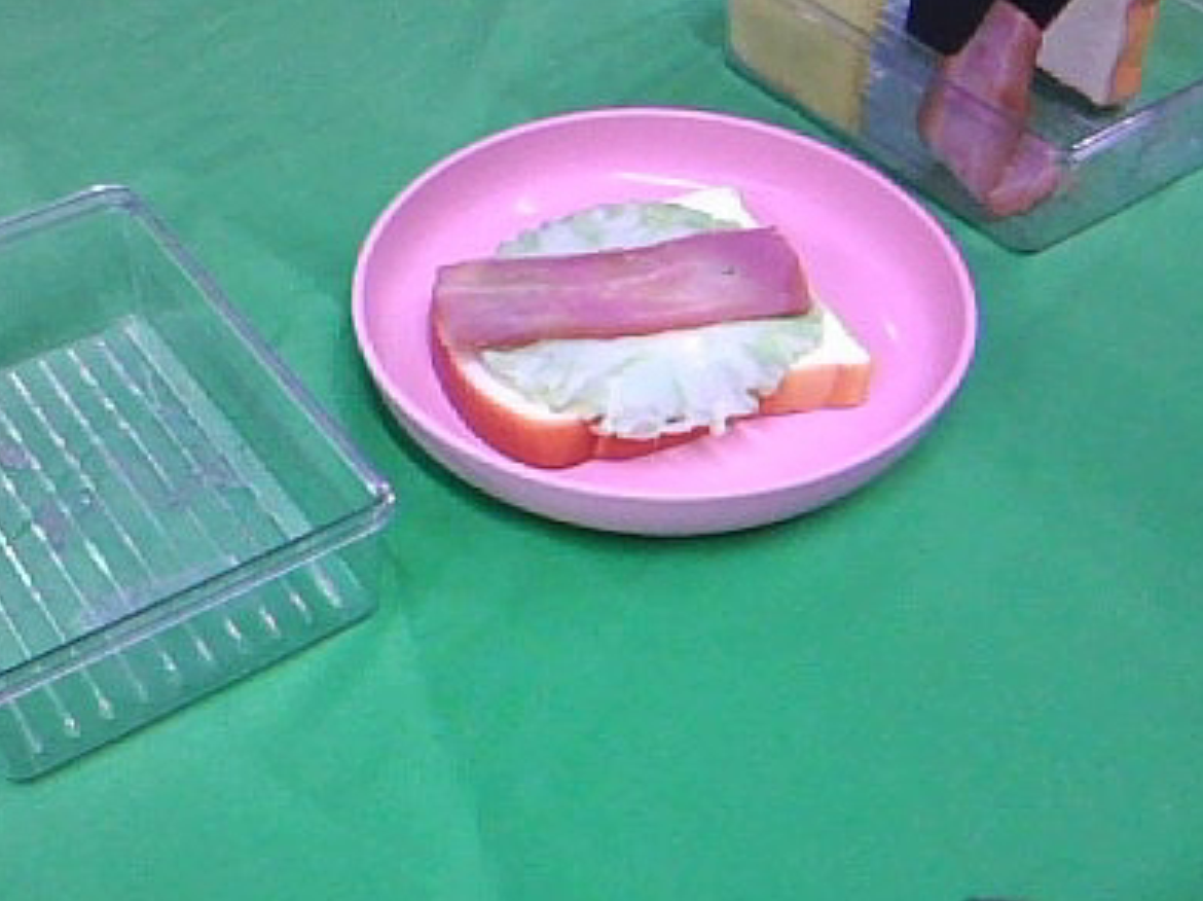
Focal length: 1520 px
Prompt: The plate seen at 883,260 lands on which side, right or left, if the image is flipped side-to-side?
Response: Left.

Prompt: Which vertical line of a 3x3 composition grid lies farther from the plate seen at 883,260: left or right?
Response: Left.

